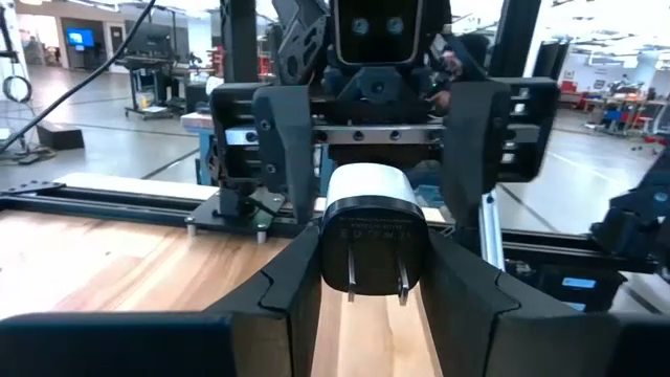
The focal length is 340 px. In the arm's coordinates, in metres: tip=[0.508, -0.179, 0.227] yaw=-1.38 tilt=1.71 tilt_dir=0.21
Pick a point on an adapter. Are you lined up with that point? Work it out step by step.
Adapter: at (373, 236)
Where the gripper would land, going straight down: (368, 250)
Offset right in the picture ≈ -0.002 m
Offset up in the picture ≈ -0.015 m (measured in the arm's xy plane; from this camera angle, the point appears above the landing spot)
Picture right, in the arm's axes = (cos(yaw), sin(yaw)) = (cos(-1.38), sin(-1.38)) = (0.190, -0.982)
Picture up, in the arm's axes = (-sin(yaw), cos(yaw)) = (0.982, 0.190)
Move = offset right × picture right + offset up × picture up = -0.002 × (0.190, -0.982) + (-0.015) × (0.982, 0.190) = (-0.015, -0.001) m
Target = tip + move = (0.508, -0.179) + (-0.015, -0.001) = (0.493, -0.180) m
Length of the move = √((-0.015)² + (-0.001)²) = 0.015 m
Lined up (within 0.02 m)? 0.015 < 0.02, so yes
